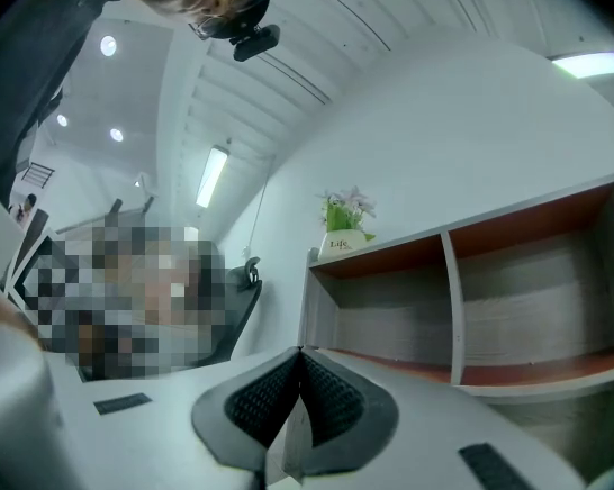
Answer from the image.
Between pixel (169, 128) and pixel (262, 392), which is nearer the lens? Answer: Pixel (262, 392).
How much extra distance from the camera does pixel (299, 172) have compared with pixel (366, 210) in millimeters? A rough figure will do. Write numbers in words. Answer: Seven hundred fifteen millimetres.
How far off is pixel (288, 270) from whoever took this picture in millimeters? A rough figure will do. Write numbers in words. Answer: Seven hundred eighty-three millimetres.
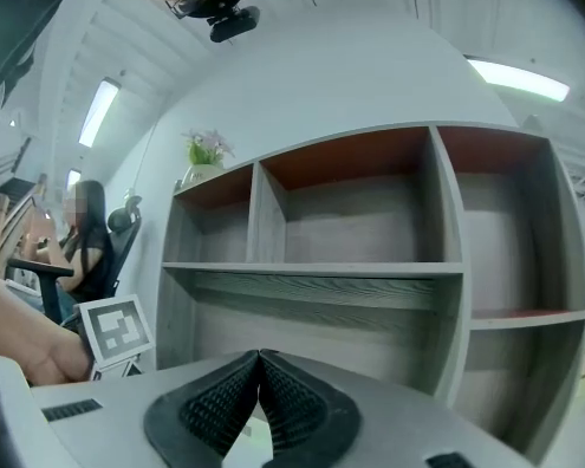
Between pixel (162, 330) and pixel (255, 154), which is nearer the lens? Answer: Pixel (162, 330).
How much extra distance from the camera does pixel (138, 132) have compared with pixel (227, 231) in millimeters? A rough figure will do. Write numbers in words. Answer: One thousand one hundred sixty-four millimetres.
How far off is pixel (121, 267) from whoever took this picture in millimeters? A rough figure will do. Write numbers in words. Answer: Five hundred forty-nine millimetres.
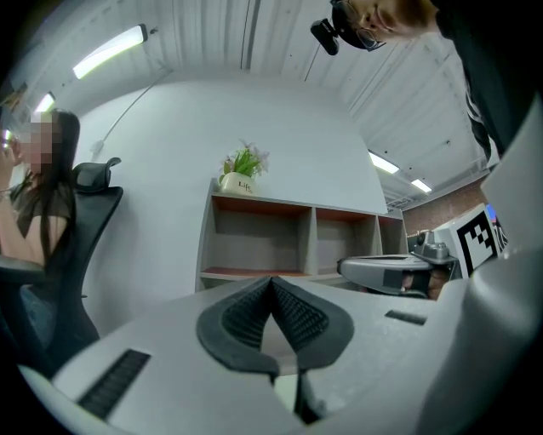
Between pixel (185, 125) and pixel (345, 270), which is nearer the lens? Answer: Pixel (345, 270).
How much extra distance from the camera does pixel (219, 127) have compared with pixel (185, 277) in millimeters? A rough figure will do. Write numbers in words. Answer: Two hundred fifteen millimetres.
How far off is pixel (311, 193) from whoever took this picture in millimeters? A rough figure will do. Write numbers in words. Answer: Five hundred seventy-one millimetres.
